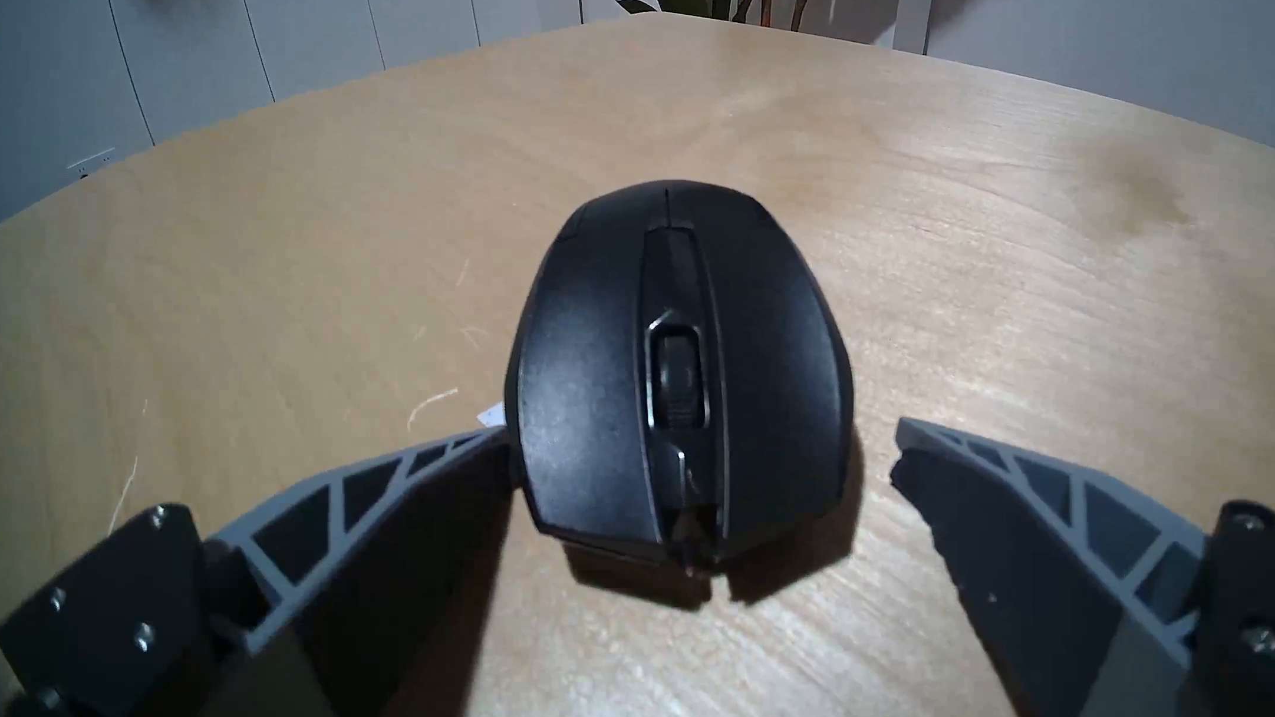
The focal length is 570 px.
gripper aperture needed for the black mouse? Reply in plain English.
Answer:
The span of the black mouse from edge to edge is 62 mm.
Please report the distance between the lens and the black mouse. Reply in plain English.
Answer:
In this image, the depth of the black mouse is roughly 96 mm.
